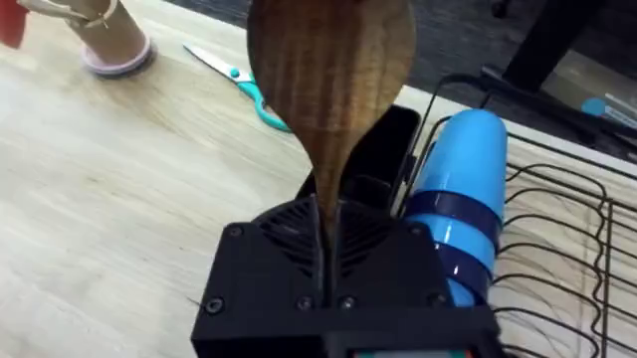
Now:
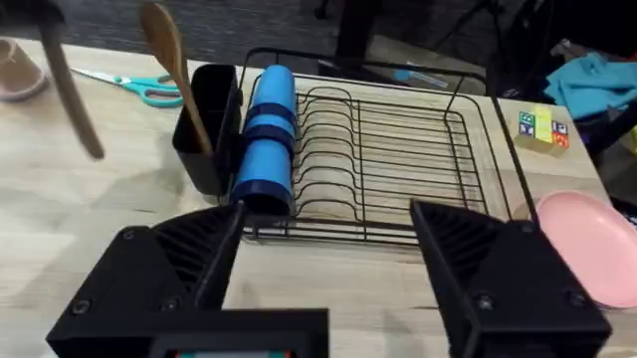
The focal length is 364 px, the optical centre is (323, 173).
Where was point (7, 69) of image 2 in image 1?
[100, 35]
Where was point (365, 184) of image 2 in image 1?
out of view
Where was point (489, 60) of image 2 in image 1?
out of view
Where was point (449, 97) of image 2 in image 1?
out of view
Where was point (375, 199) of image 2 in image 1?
out of view
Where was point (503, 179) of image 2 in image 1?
out of view
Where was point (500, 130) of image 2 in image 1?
out of view
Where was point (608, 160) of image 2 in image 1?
out of view
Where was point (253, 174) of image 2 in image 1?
out of view
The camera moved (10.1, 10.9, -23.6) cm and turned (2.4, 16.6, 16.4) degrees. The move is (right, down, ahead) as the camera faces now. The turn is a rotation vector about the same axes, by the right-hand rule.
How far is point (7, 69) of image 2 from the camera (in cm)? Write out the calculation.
In image 1: (100, 35)
Lens distortion: small
Corrected for the turn = (100, 35) rotated by (-2.4, -16.6, -16.4) degrees = (-118, 119)
Disparity in x = -118 − 7 = -125 px
Pixels from centre = -118 − 323 = -441 px
Depth = (focal length × move right − pixels from centre × move ahead) / disparity = (364 × 10.1 − (-441) × (-23.6)) / (-125) = (3676.4 − 10407.6) / (-125) = -6731.2 / (-125) = 53.8 cm
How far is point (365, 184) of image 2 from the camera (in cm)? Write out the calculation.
In image 1: out of view, so can't triangulate
Depth by eye ≈ 57.4 cm
